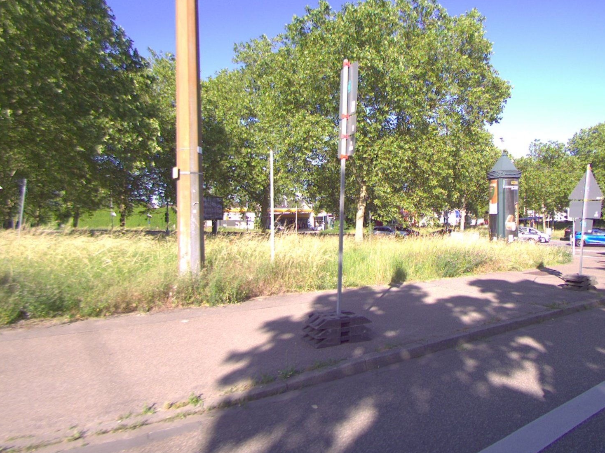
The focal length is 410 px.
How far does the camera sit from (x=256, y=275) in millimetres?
7878

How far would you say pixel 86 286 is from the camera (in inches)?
255

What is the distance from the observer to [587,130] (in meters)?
74.3

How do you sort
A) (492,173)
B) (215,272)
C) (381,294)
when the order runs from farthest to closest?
(492,173)
(381,294)
(215,272)

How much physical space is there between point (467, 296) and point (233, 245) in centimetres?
522

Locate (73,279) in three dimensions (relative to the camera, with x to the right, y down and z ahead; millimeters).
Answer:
(-3359, 755, 6325)

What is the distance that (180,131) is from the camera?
307 inches

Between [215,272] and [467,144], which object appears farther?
[467,144]

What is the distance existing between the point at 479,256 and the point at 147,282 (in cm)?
935

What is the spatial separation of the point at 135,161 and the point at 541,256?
16232mm

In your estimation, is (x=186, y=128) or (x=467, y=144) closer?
(x=186, y=128)

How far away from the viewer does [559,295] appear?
8300 mm

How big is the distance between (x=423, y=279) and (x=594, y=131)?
8194cm

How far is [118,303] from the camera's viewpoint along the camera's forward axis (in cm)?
677

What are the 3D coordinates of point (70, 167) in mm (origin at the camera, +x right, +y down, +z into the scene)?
(-10848, -2684, 20186)

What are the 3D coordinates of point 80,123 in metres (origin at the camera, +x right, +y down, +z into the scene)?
(-7.99, -3.59, 15.51)

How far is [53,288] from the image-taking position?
21.7 ft

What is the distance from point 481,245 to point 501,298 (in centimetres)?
663

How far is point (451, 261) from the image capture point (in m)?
11.2

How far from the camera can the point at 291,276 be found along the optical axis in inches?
346

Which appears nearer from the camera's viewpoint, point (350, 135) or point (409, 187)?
point (350, 135)

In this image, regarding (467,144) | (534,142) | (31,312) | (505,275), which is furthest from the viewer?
(534,142)

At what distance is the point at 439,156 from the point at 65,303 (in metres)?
23.7
